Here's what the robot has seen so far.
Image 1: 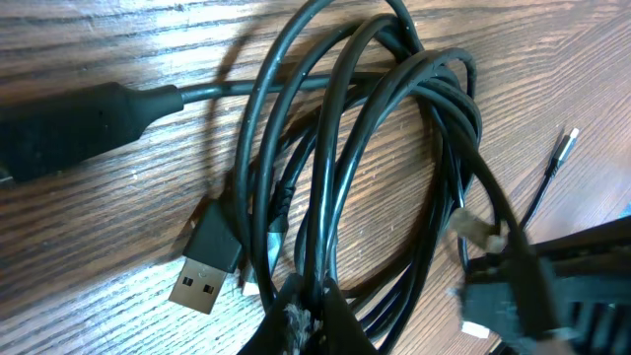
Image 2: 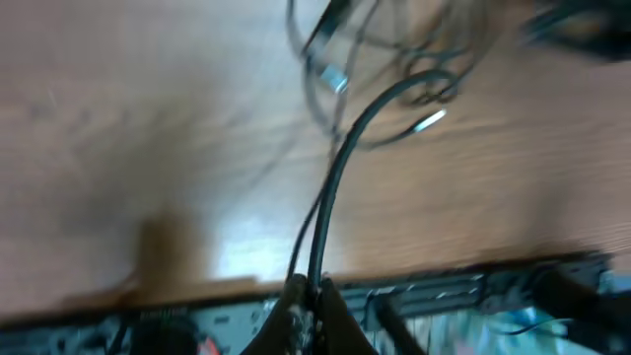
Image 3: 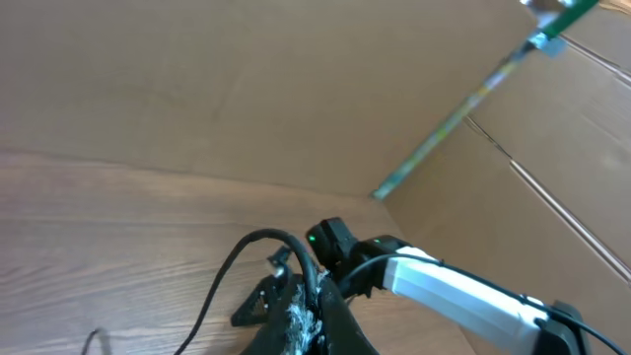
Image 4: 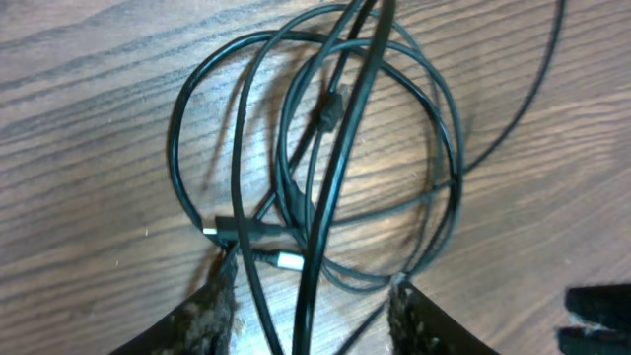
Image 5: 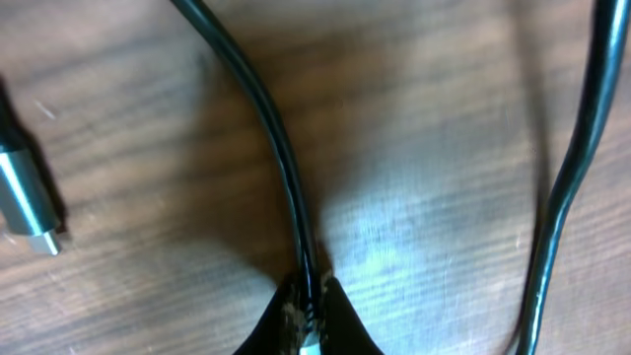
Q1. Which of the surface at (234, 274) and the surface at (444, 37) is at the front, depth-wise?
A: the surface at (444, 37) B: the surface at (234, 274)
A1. A

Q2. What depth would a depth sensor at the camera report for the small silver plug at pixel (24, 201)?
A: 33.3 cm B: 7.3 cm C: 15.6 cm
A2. B

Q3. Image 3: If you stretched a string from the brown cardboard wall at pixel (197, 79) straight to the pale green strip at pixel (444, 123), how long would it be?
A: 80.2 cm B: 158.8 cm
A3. A

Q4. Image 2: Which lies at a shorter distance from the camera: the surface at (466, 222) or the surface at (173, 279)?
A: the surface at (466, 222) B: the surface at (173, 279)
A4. B

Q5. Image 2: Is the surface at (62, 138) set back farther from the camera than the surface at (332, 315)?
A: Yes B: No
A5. A

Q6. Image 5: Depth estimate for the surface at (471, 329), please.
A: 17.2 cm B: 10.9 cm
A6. B

